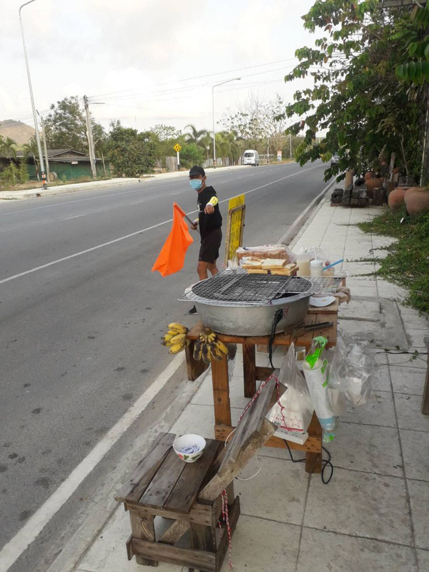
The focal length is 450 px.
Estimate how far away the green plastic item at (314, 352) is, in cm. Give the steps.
Opposite edges: (323, 336), (309, 367)
True size ~ 21.6 cm
Size in the image = sqrt((323 - 309)**2 + (367 - 336)**2) = 34 px
Depth = focal length * true size / size in the image = 450 * 21.6 / 34 = 285.9 cm
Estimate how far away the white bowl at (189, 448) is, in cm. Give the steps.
Opposite edges: (172, 446), (205, 446)
True size ~ 19.6 cm
Size in the image = 205 - 172 = 33 px
Depth = focal length * true size / size in the image = 450 * 19.6 / 33 = 267.3 cm
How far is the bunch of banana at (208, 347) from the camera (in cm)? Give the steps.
Opposite edges: (206, 327), (206, 364)
True size ~ 22.3 cm
Size in the image = 364 - 327 = 37 px
Depth = focal length * true size / size in the image = 450 * 22.3 / 37 = 271.2 cm
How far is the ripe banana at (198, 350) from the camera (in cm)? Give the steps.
Opposite edges: (198, 338), (198, 361)
True size ~ 13.6 cm
Size in the image = 361 - 338 = 23 px
Depth = focal length * true size / size in the image = 450 * 13.6 / 23 = 266.1 cm
